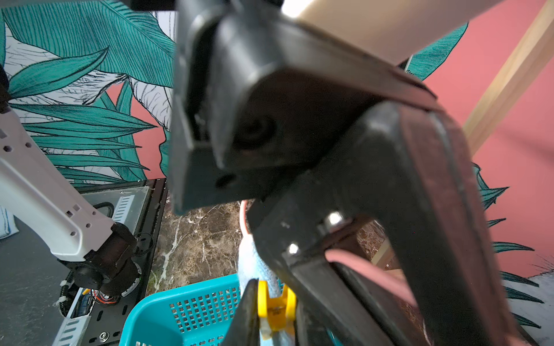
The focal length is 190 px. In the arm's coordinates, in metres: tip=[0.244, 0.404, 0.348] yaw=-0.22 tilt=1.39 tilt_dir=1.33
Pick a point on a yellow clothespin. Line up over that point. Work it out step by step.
Yellow clothespin: pixel (274, 311)
Spot straight below the gripper: (275, 288)
Error right in the image ≈ -0.002 m
Error up in the image ≈ -0.014 m
Image right, in the arm's axes = (cos(yaw), sin(yaw)) = (cos(-0.22), sin(-0.22)) = (0.976, -0.218)
Image up, in the arm's axes = (-sin(yaw), cos(yaw)) = (0.218, 0.976)
Move = error right * image right + error up * image up = -0.002 * (0.976, -0.218) + (-0.014) * (0.218, 0.976) = (-0.005, -0.013) m
New position = tip + move = (0.244, 0.404) + (-0.005, -0.013) = (0.239, 0.391) m
Length of the move = sqrt((-0.005)^2 + (-0.013)^2) = 0.014 m
Lined up already (within 0.02 m)? 0.014 < 0.02, so yes
